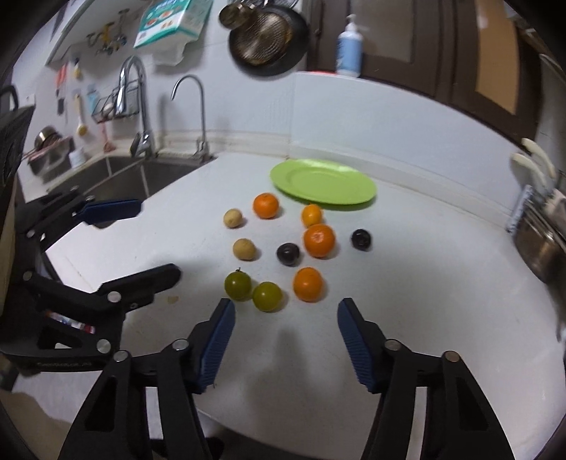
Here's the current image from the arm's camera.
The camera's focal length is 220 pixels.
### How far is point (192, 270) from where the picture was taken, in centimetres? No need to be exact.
About 24 centimetres

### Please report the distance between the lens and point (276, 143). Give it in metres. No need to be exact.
About 0.55 metres

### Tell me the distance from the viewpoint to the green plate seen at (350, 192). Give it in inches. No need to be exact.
About 16 inches

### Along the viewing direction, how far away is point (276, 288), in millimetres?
About 203 millimetres

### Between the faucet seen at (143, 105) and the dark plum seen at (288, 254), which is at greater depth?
The faucet

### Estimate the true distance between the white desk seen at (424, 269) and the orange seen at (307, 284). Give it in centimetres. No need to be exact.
About 19 centimetres

